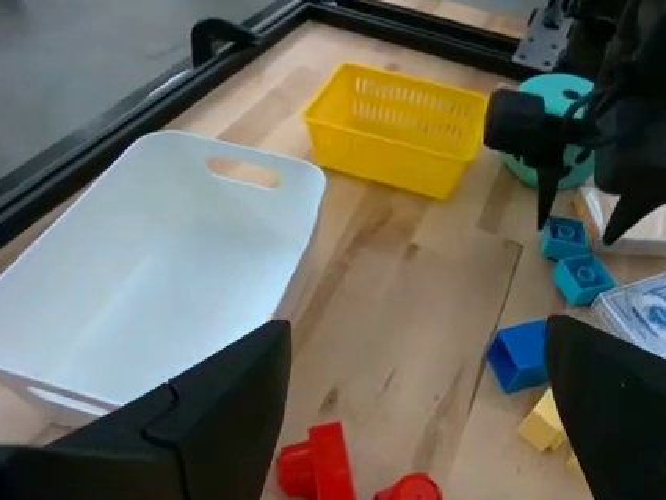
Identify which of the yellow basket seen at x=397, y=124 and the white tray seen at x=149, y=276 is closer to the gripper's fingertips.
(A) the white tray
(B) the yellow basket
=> A
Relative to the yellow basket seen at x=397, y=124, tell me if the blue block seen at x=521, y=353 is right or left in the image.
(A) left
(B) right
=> B
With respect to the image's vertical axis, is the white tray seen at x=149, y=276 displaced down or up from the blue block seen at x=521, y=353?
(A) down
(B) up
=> B
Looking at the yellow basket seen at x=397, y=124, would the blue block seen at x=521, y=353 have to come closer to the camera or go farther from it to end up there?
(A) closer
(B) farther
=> B
